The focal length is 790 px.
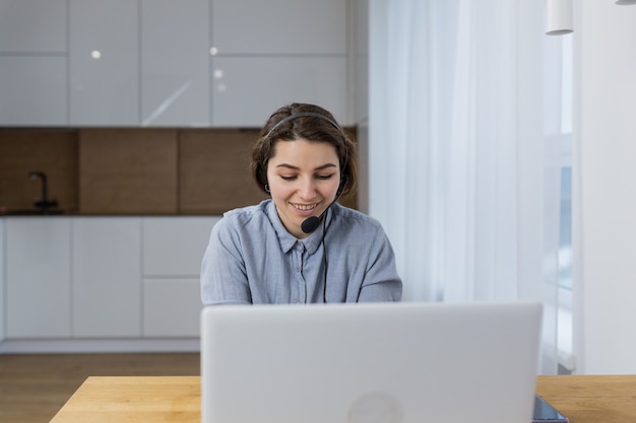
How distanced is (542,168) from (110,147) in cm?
380

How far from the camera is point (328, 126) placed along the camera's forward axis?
181 cm

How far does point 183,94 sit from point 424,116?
221 cm

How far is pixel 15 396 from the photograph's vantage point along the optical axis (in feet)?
13.3

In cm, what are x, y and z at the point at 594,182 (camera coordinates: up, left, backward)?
(8, -76, -218)

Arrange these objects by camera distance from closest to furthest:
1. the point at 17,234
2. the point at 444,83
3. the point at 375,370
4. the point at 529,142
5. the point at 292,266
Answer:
the point at 375,370, the point at 292,266, the point at 529,142, the point at 444,83, the point at 17,234

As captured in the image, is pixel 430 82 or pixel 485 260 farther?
pixel 430 82

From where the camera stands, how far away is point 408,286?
3924 mm

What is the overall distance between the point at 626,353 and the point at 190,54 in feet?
12.5

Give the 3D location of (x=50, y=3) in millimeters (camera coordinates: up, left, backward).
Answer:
(1344, 1727, -5102)

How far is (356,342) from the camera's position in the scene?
3.23 feet

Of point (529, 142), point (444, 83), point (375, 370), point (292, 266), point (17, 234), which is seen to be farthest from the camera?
point (17, 234)

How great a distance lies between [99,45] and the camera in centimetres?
514

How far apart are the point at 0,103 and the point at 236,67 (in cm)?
154

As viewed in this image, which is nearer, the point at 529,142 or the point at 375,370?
the point at 375,370

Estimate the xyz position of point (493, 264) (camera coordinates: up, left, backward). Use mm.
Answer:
(-178, -590, -2662)

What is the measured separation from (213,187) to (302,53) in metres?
1.14

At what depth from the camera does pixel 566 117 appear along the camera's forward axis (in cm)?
240

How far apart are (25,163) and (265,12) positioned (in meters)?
1.98

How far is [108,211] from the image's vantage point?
5469mm

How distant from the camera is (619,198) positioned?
6.75 ft

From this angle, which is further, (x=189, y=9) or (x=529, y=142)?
(x=189, y=9)

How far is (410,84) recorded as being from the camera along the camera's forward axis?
370cm
